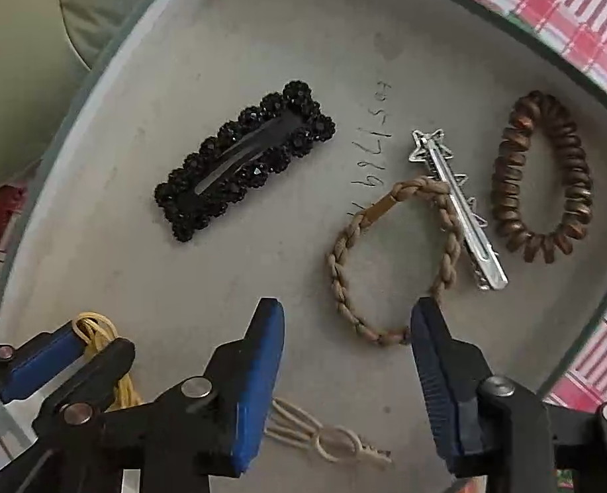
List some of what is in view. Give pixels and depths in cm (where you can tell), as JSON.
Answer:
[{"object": "brown spiral hair tie", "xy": [542, 187]}, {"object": "grey shallow box", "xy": [157, 88], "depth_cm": 17.3}, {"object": "braided tan hair tie", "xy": [388, 265]}, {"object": "cream clip", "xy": [323, 438], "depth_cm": 16.2}, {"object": "yellow hair tie", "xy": [104, 339]}, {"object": "black beaded hair clip", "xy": [243, 159], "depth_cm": 15.5}]

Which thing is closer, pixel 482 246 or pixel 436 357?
pixel 436 357

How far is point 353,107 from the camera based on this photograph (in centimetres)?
15.1

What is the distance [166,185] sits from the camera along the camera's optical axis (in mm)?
168

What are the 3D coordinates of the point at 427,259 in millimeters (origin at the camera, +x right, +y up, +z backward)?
(46, -5, -147)

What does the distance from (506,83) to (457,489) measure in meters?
0.155

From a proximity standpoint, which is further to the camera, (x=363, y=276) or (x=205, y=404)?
(x=363, y=276)

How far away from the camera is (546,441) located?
0.058 metres

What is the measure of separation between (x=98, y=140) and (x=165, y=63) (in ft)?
0.158

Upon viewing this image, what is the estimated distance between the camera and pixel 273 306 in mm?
120

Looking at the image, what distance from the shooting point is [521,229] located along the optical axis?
0.131 metres

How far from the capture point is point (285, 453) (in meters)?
0.168

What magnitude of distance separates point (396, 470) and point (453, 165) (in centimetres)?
13.1

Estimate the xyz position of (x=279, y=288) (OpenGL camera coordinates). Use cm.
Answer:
(-1.0, -1.7, -16.3)

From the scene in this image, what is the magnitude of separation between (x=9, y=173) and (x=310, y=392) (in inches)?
16.59

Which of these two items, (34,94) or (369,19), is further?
(34,94)

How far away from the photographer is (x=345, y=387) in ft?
0.522

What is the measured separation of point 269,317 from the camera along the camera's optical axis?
113mm
